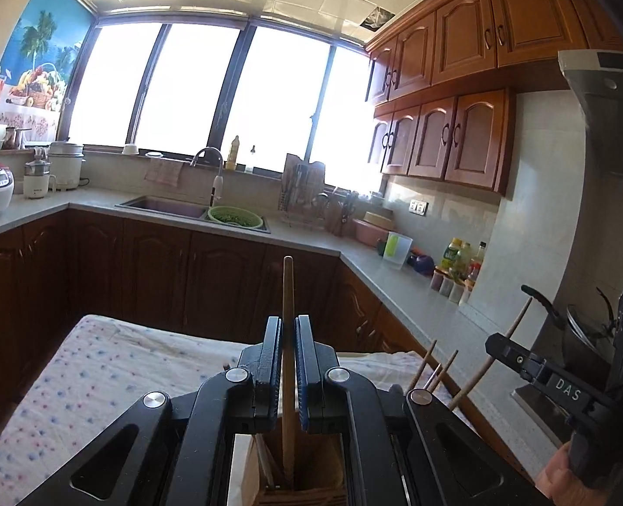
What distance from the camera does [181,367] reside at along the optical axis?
1.267 ft

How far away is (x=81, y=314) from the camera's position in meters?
1.07

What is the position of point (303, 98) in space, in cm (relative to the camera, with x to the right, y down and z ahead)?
(-3.3, -112.0, 173.1)

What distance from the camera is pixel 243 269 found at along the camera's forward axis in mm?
1225

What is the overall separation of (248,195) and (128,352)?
1373 mm

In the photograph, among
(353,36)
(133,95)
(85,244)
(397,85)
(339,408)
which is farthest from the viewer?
(353,36)

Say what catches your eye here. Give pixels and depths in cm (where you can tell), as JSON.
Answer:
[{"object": "wooden utensil holder", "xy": [298, 499]}, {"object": "wooden chopstick", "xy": [288, 300]}, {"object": "green colander", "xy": [235, 216], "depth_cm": 137.9}, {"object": "pan", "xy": [581, 322]}, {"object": "sink", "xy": [163, 205]}, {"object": "dotted white cloth", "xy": [101, 370], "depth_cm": 29.9}]

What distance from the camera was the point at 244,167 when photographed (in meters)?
1.67

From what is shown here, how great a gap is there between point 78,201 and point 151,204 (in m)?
0.47

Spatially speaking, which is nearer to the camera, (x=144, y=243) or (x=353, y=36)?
(x=144, y=243)

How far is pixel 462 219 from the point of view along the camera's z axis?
4.030 ft

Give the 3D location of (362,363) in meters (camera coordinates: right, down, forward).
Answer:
(0.114, 0.236, 0.538)

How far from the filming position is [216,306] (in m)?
1.25

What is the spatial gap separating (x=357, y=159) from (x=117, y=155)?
171.5cm

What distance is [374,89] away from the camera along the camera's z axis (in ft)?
5.00

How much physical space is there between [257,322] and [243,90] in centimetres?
154.8

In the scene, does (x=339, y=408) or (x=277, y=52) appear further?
(x=277, y=52)

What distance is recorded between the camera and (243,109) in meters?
1.65
